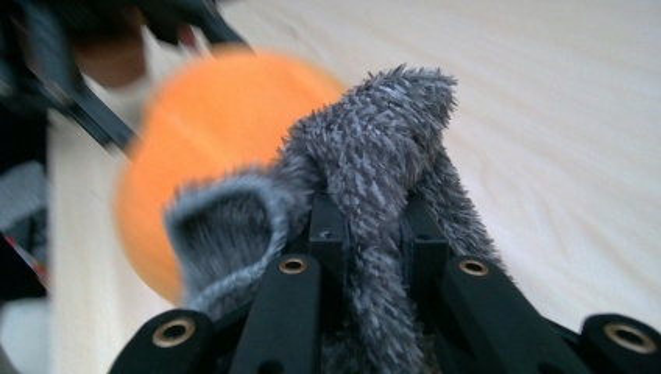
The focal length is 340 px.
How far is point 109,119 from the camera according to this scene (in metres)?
0.156

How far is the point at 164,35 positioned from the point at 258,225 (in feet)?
0.526

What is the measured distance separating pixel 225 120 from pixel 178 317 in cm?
7.8

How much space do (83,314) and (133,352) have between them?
0.169 metres

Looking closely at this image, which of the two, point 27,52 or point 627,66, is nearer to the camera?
point 27,52

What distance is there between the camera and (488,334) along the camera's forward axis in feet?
0.169

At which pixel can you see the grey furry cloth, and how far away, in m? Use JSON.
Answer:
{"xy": [374, 173], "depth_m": 0.081}

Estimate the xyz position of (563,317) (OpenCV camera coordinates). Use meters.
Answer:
(0.099, 0.055, 0.143)

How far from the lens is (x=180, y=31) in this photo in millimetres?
188

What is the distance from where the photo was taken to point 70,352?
0.545ft

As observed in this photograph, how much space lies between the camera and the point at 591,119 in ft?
0.718

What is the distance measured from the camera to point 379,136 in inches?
3.24

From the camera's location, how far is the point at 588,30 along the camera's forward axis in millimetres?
294

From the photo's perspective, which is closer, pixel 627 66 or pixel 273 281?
pixel 273 281

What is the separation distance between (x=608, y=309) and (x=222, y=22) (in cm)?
23.1

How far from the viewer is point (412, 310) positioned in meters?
0.075

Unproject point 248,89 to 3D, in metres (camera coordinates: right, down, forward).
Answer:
(-0.031, -0.037, 0.128)

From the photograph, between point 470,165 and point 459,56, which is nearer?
point 470,165
